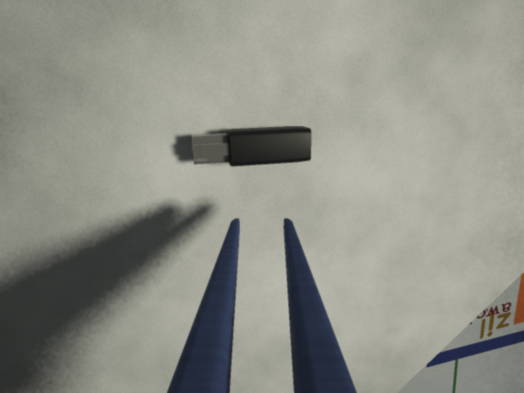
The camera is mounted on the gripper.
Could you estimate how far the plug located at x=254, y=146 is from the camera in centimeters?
12.9 cm
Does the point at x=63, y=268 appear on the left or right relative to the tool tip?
left
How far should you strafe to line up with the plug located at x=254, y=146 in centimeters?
0.3 cm left
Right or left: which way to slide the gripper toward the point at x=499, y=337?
right
